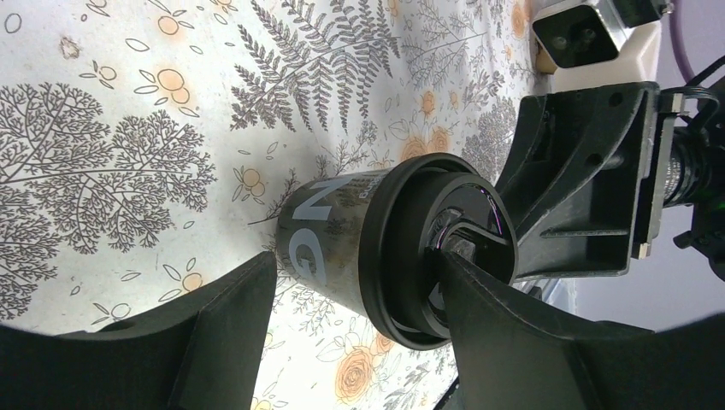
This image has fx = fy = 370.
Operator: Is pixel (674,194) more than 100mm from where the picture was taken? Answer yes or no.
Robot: yes
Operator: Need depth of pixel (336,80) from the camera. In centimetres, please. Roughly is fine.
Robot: 24cm
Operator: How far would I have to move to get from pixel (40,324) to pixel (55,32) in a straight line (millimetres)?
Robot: 112mm
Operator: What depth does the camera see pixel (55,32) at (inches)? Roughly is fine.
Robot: 5in
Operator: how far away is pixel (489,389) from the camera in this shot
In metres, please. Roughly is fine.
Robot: 0.09m
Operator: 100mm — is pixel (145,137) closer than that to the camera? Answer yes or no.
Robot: no
